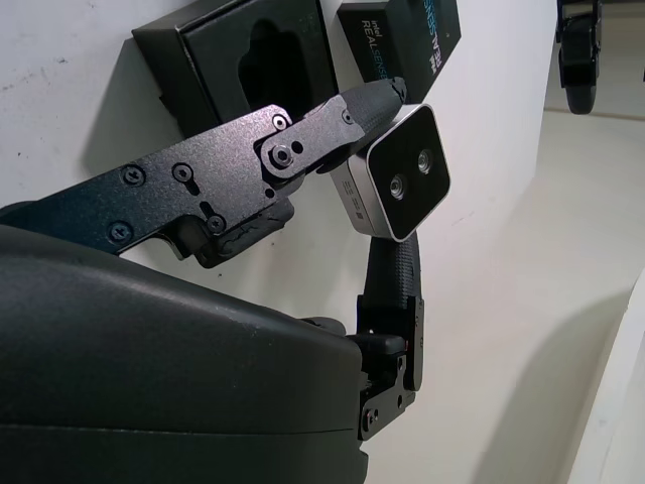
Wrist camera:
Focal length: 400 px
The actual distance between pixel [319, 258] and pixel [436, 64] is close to 20.5 cm.
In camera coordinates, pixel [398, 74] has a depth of 32.1 cm.
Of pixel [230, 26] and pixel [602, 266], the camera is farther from pixel [602, 266].
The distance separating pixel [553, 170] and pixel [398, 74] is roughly 117.4 cm.
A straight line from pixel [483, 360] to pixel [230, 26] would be 90.4 cm long.
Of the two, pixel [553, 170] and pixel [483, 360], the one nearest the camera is pixel [483, 360].
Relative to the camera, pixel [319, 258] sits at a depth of 35.8 cm.
